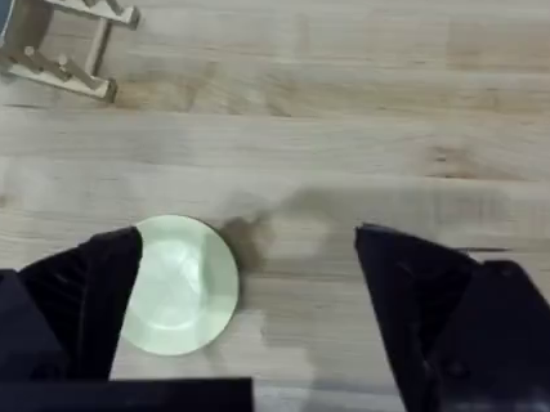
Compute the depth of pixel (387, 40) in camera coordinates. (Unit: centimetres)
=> About 40.6 centimetres
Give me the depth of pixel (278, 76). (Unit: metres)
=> About 0.403 metres
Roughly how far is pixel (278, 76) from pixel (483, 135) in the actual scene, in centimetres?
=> About 17.7 centimetres
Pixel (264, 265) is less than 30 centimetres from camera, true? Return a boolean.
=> False
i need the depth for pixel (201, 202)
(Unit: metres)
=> About 0.396 metres
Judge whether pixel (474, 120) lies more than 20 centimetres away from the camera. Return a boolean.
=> True
